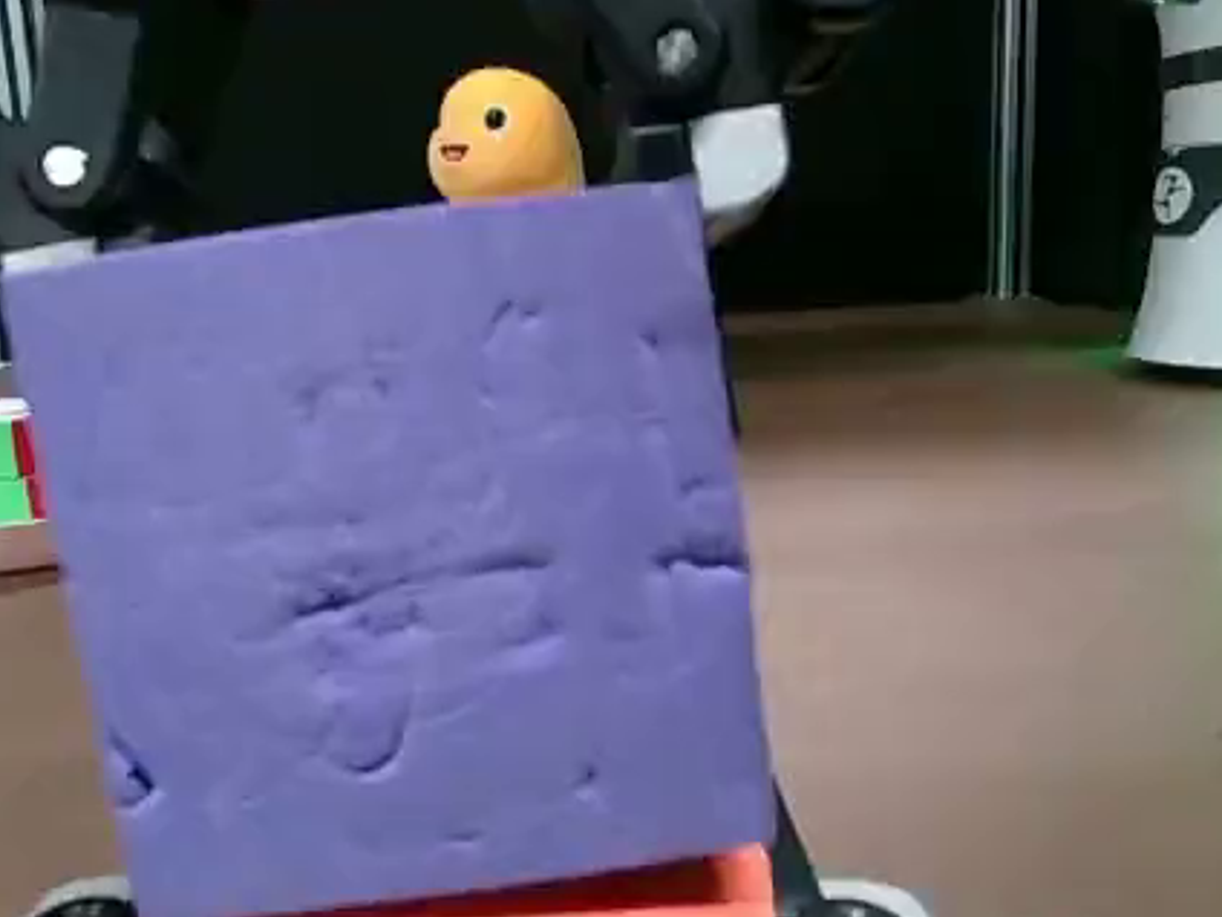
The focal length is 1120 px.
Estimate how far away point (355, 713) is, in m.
0.093
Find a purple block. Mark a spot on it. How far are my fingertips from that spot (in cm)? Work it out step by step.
Where the fingertips would meet: at (510, 805), depth ≈ 15.6 cm
Purple block: at (387, 471), depth ≈ 9.1 cm
Forward = object depth − fingertip depth = 9.1 − 15.6 = -6.5 cm
Right of the fingertips ≈ -0.7 cm
Down from the fingertips ≈ -4.8 cm
Distance = √(forward² + right² + down²) = √((-6.5)² + (-0.7)² + (-4.8)²) = 8.1 cm
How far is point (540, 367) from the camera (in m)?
0.091
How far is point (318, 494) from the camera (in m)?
0.091
